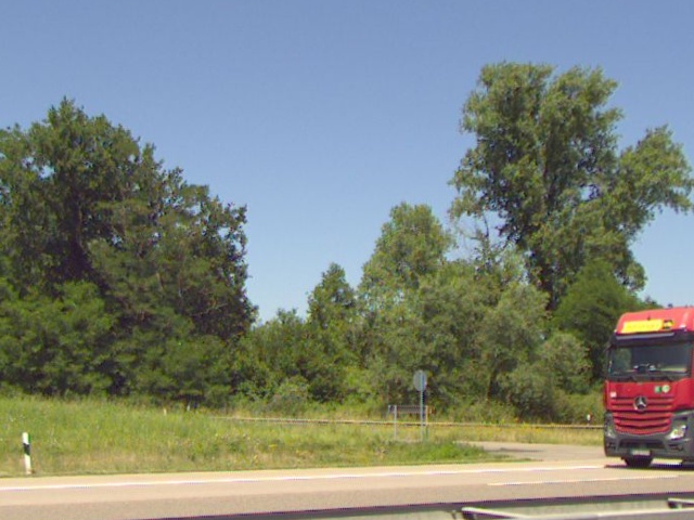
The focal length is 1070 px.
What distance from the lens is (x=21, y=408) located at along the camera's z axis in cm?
3315

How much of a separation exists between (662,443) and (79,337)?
2057 inches

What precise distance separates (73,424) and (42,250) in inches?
1836

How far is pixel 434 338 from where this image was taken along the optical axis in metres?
74.2

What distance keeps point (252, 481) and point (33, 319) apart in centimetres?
5750

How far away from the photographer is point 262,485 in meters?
17.6

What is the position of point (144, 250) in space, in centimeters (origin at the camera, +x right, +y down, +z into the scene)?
(-1503, -74, 7829)

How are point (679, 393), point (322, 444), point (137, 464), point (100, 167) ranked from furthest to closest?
point (100, 167)
point (322, 444)
point (679, 393)
point (137, 464)

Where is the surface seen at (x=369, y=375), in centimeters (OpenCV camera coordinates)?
(134, 760, 7382)

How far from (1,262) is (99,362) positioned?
10771mm

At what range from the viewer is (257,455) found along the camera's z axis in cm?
2757

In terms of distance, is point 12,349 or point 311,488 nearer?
point 311,488

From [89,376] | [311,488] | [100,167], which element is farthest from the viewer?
[100,167]

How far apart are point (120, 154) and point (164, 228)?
247 inches

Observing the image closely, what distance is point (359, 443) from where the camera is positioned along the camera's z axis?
34.2m

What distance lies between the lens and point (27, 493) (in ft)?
50.7

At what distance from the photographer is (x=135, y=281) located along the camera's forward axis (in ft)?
250

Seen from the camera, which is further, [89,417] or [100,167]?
[100,167]

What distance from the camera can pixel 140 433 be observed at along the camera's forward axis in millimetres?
31628

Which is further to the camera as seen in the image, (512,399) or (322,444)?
(512,399)

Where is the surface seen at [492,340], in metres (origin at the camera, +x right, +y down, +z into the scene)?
(9.44, 5.29, 74.19)

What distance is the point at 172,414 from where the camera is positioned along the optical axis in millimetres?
33986

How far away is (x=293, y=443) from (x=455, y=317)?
4489 cm
